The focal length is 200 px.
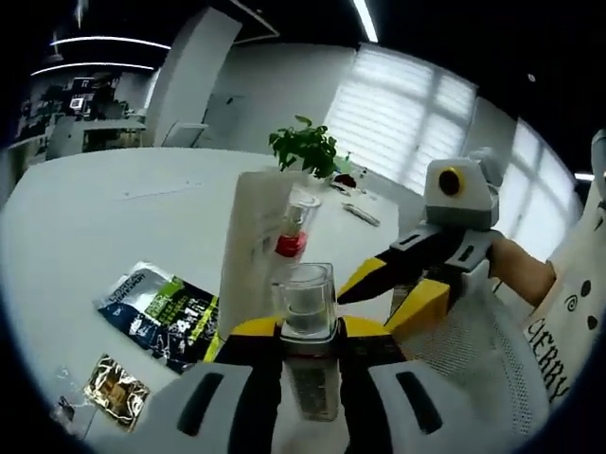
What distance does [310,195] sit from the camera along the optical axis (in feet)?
2.808

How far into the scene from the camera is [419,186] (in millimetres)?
2111

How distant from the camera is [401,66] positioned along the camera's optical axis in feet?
5.831

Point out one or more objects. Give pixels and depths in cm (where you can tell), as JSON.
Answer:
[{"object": "round white table", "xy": [115, 202]}, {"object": "matte white squeeze tube", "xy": [255, 248], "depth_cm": 11.4}, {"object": "glossy dark-and-green printed packet", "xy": [165, 305], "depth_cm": 17.7}, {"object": "white bottle", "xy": [307, 326], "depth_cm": 8.0}, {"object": "crinkled gold foil sachet", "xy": [115, 391]}, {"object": "pump bottle", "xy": [344, 165]}]

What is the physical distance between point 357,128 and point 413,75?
3.766 feet

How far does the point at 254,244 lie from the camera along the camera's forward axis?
111 mm

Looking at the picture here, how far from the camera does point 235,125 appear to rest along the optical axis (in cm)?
281.6

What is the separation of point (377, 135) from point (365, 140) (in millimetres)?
158

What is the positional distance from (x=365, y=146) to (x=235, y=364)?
2.540 metres

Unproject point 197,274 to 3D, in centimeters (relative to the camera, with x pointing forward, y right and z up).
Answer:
(24.8, -15.6, -6.8)

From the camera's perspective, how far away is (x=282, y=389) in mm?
151

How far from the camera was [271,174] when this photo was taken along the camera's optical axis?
0.343 feet

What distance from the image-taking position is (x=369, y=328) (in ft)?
0.281

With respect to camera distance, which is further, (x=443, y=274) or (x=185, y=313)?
(x=185, y=313)

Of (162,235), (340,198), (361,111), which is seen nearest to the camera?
(162,235)

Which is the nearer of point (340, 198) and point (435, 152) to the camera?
point (340, 198)

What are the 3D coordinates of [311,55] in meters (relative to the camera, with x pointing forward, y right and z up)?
(2.158, 0.053, 2.543)

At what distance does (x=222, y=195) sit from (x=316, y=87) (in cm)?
254.3
